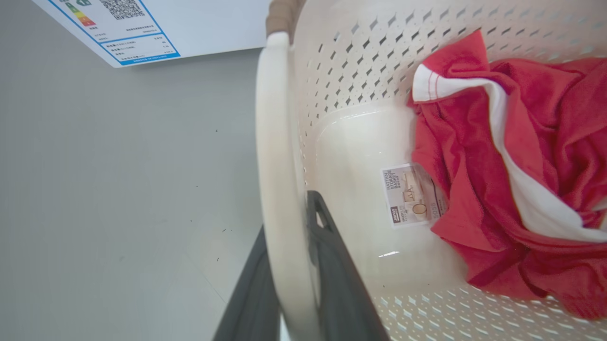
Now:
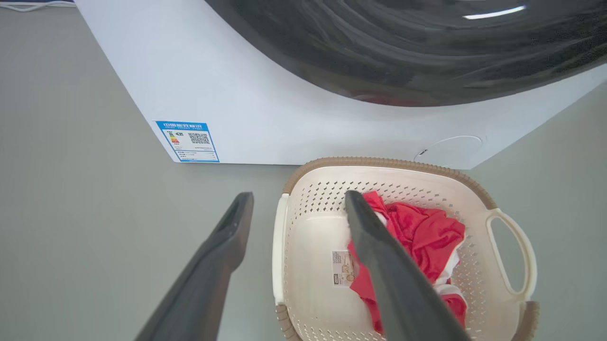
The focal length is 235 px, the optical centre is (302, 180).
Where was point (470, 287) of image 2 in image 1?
out of view
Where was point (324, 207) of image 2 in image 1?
[360, 95]
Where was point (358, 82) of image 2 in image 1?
out of view
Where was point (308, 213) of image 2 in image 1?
[331, 112]
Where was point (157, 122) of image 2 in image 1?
out of view
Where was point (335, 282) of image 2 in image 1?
[396, 220]
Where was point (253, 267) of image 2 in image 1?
[256, 215]
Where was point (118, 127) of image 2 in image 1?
out of view
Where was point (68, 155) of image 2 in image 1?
out of view
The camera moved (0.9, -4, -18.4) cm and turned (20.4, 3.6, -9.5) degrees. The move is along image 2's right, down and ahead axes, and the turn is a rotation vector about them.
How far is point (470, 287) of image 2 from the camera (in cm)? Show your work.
Match in image 1: out of view, so can't triangulate
Estimated depth ≈ 32.7 cm
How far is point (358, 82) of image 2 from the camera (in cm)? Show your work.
Match in image 1: out of view, so can't triangulate
Estimated depth ≈ 23.8 cm
